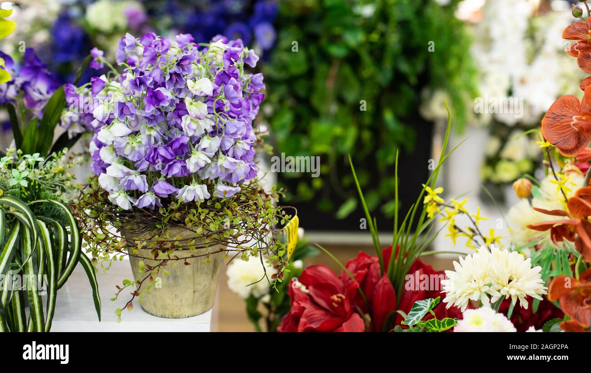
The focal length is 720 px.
Question: From the camera's point of view, is the green vine foliage at (191, 233) more than 2000 mm away?
A: Yes B: No
Answer: B: No

Question: distance camera the flower bouquet in pot
A: 927 mm B: 601 mm
Answer: A: 927 mm

Question: Of the two, point (590, 39) and the yellow label tag, which is closest to the camera?
A: the yellow label tag B: point (590, 39)
Answer: B: point (590, 39)

